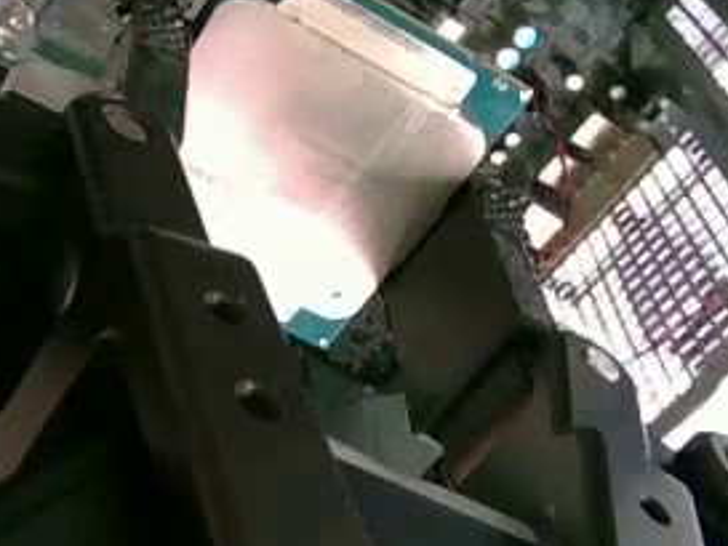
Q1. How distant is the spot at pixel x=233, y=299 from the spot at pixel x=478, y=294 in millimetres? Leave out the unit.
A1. 56

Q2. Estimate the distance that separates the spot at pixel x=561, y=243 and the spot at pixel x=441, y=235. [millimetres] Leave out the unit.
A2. 234

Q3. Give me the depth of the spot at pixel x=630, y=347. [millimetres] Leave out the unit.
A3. 320

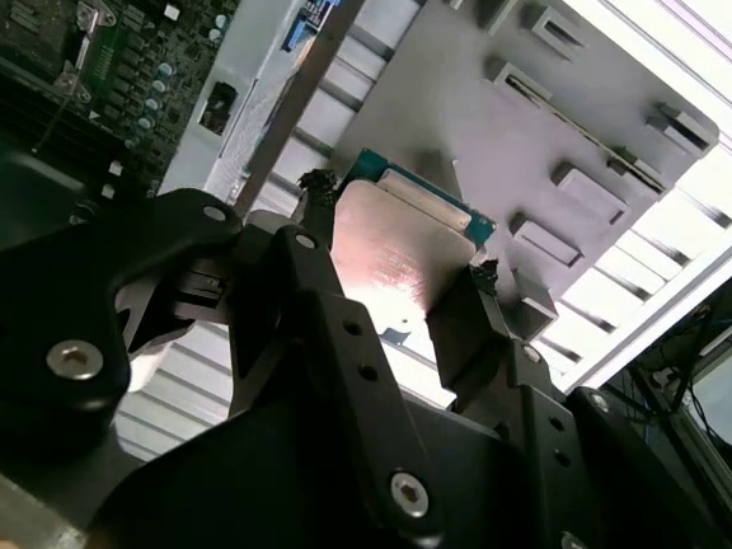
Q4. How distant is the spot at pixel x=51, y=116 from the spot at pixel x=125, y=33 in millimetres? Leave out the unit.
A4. 83

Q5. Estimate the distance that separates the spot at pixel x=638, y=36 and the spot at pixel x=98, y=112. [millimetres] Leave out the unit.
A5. 363

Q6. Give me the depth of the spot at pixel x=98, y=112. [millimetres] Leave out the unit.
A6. 345

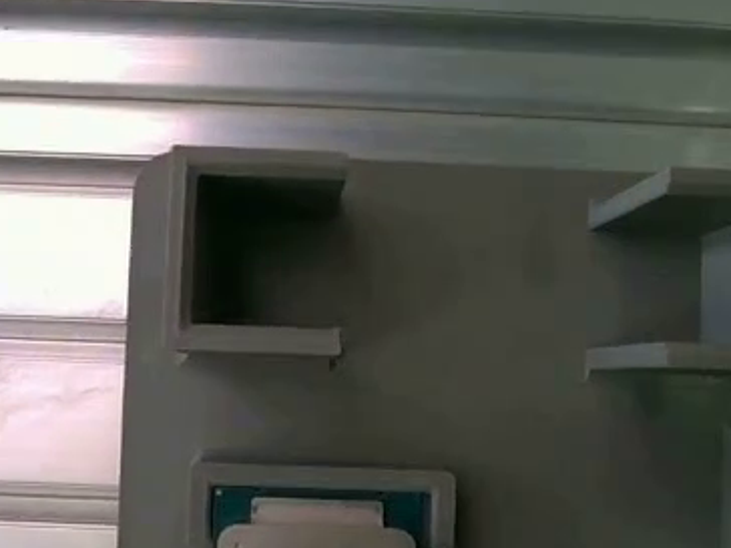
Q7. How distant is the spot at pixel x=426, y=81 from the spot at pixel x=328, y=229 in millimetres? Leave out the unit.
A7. 46

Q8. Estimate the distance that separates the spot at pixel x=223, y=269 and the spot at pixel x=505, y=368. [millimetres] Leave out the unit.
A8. 69

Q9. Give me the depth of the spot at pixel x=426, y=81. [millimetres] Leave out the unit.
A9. 203

